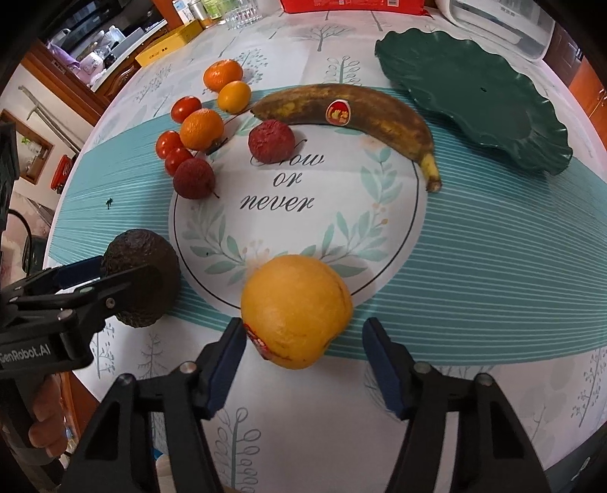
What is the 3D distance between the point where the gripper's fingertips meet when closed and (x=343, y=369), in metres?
0.04

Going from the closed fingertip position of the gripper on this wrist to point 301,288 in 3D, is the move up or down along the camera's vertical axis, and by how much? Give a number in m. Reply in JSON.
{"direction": "up", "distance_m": 0.026}

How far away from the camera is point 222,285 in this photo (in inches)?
5.92

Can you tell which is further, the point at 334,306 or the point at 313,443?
the point at 313,443

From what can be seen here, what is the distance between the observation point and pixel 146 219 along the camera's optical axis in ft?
0.59

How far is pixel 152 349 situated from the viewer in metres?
0.15

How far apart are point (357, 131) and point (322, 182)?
56 mm

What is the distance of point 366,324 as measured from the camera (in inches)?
4.38

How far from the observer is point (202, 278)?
15.4cm

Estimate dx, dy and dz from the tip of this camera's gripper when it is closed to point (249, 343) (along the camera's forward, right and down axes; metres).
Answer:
(0.009, -0.036, 0.016)

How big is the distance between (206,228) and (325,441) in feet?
0.56

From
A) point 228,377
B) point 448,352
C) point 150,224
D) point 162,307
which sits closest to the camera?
point 228,377

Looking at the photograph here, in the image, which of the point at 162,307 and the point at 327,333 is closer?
the point at 327,333

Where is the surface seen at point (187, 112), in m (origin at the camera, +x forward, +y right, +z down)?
(0.182, -0.121, -0.154)

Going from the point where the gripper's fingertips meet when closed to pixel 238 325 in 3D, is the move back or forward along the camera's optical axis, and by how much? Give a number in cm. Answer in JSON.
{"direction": "back", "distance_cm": 2.7}

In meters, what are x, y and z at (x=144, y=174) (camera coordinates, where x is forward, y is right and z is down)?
(0.198, -0.177, -0.096)

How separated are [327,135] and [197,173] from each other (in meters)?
0.10

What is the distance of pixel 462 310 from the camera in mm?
118

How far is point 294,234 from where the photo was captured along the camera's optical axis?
0.487 feet

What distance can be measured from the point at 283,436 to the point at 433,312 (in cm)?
12.4

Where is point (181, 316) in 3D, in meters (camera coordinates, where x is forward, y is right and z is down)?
(0.151, -0.091, 0.041)

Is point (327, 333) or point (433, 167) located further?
point (433, 167)

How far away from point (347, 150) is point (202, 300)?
0.494 ft

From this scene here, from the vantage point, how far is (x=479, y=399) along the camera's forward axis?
5.1cm

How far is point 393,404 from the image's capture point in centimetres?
6.7

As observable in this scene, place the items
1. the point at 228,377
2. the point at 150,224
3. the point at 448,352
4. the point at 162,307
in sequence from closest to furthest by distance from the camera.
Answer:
the point at 228,377
the point at 448,352
the point at 162,307
the point at 150,224

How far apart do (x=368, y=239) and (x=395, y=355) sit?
77 mm
